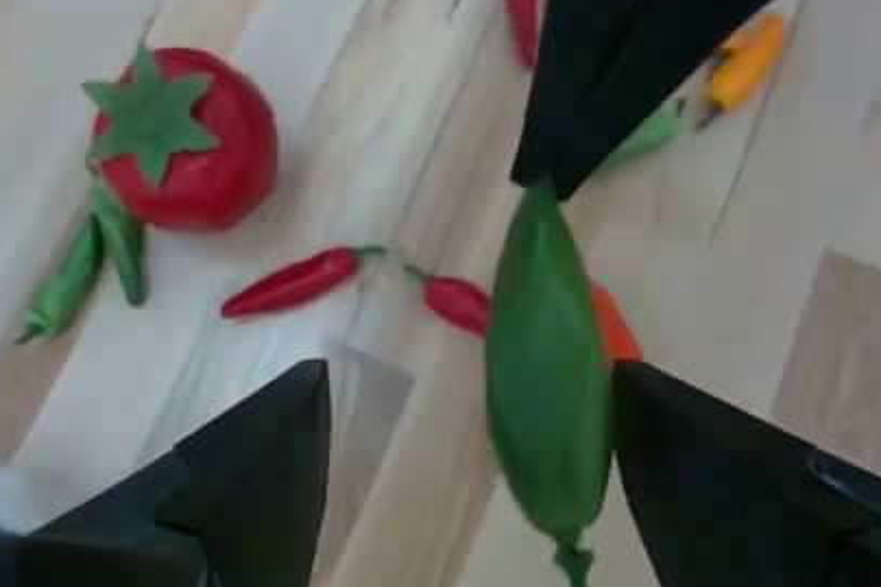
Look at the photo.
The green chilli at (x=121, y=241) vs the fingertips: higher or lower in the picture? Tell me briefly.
In the picture, the green chilli at (x=121, y=241) appears higher than the fingertips.

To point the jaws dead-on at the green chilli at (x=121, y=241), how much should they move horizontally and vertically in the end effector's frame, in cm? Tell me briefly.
You'd move 12 centimetres left and 3 centimetres down.

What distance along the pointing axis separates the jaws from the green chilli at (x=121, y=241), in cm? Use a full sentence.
Only counting the approach direction, the green chilli at (x=121, y=241) is forward of the fingertip plane by 17 centimetres.

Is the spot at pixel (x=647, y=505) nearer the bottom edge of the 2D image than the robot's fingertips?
Yes.

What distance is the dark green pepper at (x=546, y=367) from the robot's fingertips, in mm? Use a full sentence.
The gap from the gripper tips to the dark green pepper at (x=546, y=367) is around 16 millimetres.

